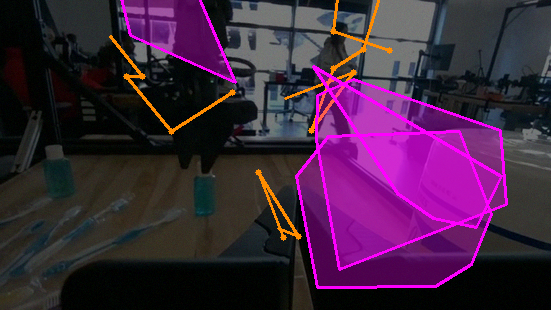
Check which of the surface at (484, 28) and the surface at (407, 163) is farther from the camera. That's the surface at (484, 28).
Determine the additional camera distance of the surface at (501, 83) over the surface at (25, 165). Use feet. My estimate is 8.2 feet.
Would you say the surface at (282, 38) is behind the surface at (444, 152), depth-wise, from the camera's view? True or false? true
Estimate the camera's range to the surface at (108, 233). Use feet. I'd say 1.3 feet.
